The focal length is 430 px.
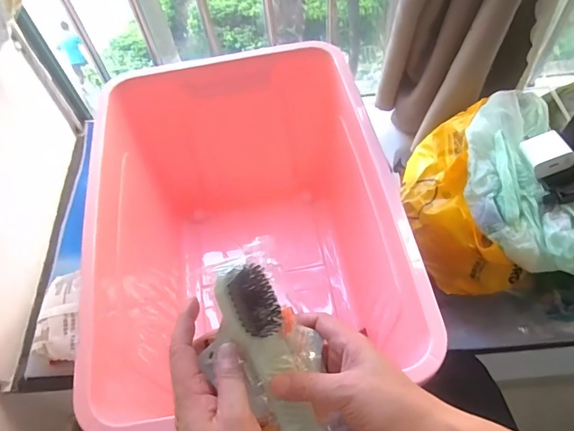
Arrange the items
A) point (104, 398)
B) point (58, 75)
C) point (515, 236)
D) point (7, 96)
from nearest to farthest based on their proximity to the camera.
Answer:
point (104, 398), point (515, 236), point (7, 96), point (58, 75)

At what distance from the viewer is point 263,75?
75.4 cm

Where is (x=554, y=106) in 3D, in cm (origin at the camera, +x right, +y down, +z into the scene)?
(39.9, -16.2, 64.9)

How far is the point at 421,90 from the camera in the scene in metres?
0.794

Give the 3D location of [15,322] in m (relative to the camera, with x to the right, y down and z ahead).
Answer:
(-0.472, 0.186, 0.741)

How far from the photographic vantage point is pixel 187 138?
2.621ft

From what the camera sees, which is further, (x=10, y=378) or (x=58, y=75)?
(x=58, y=75)

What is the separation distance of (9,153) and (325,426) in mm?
765

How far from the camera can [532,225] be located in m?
0.566

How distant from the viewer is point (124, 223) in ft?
2.589

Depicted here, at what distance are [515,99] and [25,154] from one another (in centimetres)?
86.7

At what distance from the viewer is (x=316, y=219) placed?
2.800ft

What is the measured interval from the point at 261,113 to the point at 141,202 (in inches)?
10.83

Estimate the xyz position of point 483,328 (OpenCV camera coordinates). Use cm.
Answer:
(35.3, 20.4, 75.6)

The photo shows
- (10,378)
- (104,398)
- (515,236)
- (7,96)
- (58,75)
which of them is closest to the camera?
(104,398)

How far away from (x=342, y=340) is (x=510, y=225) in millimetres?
346

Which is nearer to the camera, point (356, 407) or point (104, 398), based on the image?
point (356, 407)

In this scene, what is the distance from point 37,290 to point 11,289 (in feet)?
0.237

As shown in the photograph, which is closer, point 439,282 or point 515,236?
point 515,236

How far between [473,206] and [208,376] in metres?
0.442

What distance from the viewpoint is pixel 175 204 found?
84.1 cm

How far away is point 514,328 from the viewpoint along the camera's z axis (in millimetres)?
726

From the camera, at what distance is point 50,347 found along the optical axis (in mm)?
679
